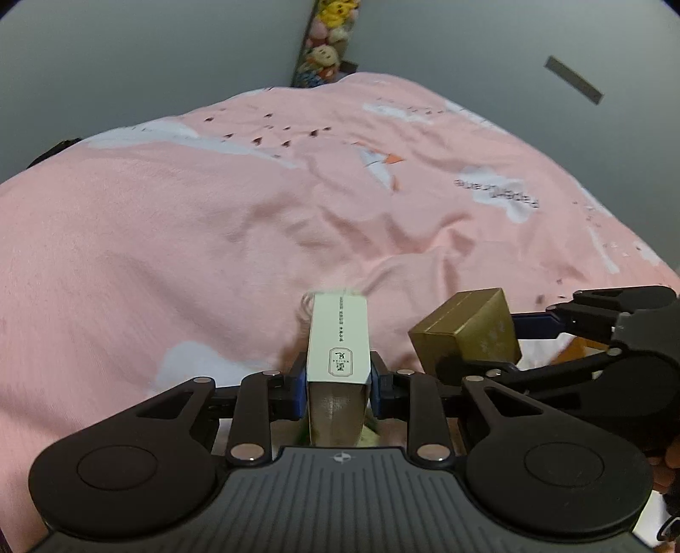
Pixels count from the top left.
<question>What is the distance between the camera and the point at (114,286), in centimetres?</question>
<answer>That's 10.7 cm.</answer>
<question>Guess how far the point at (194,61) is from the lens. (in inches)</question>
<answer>Its depth is about 39.6 in.</answer>
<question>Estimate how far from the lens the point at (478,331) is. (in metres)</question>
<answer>Approximately 0.169 m.</answer>
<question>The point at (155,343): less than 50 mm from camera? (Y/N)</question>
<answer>N</answer>
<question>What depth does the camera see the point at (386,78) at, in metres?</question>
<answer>About 0.961 m from the camera.</answer>
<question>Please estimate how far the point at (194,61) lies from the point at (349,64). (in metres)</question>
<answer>They're about 1.112 m apart.</answer>
